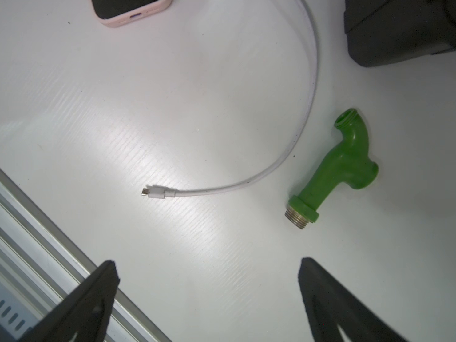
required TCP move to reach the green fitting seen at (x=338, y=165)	right: 4.4 inches; up: 0.0 inches; forward: 3.7 inches
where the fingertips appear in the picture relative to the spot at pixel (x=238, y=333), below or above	above
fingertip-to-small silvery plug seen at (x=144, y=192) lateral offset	left: 2.6 inches
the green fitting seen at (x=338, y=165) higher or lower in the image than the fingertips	higher
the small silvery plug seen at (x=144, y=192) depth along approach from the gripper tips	4.4 inches
